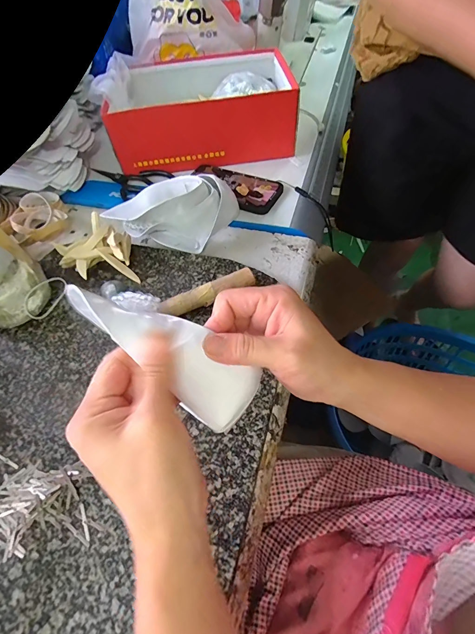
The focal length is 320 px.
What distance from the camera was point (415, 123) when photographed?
20.48 inches

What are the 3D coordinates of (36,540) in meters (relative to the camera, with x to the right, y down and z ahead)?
(-0.170, 0.189, 0.269)

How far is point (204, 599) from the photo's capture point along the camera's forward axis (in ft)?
0.502

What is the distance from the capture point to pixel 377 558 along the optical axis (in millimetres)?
318

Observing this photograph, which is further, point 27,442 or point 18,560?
point 27,442

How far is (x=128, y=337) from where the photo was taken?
0.611 ft

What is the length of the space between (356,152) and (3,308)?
2.119 feet

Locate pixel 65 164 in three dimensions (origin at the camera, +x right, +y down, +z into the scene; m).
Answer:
(-0.294, -0.260, 0.540)

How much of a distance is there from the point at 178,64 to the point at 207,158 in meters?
0.205

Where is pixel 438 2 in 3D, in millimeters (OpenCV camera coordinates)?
(214, -336, 338)

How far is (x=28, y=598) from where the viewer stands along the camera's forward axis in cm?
24.7

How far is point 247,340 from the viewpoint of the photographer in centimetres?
19.4

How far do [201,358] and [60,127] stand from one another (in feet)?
1.788

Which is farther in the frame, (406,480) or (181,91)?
(181,91)

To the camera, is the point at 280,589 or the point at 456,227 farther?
the point at 456,227

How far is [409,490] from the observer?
347 millimetres

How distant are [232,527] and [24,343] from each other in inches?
12.30

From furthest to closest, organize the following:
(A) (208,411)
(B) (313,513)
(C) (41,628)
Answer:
1. (B) (313,513)
2. (C) (41,628)
3. (A) (208,411)

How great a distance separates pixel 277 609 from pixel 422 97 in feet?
2.309

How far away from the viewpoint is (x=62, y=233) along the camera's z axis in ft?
1.713

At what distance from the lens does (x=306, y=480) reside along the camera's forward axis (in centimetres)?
38.1

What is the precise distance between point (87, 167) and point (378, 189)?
576 millimetres

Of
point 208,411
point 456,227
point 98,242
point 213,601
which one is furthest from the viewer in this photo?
point 456,227
